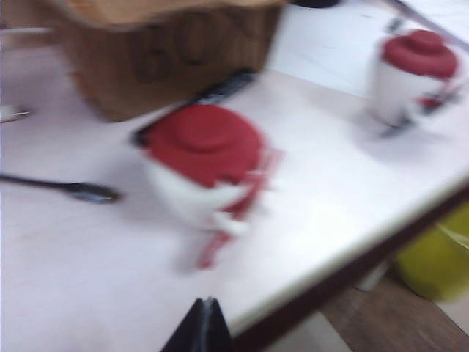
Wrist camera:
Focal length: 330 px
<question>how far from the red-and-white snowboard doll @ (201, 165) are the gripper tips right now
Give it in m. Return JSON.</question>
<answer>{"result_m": 0.081}</answer>
